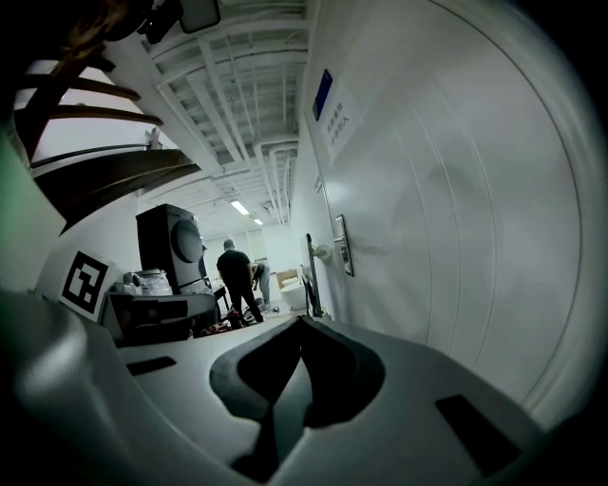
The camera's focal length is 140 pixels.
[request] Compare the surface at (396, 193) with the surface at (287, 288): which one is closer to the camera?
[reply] The surface at (396, 193), by the look of it.
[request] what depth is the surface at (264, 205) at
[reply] About 3.78 m from the camera.
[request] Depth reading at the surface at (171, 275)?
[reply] 1.05 m, roughly.
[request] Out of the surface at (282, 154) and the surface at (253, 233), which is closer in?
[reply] The closer one is the surface at (282, 154).
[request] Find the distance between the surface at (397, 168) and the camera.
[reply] That's 0.32 m.
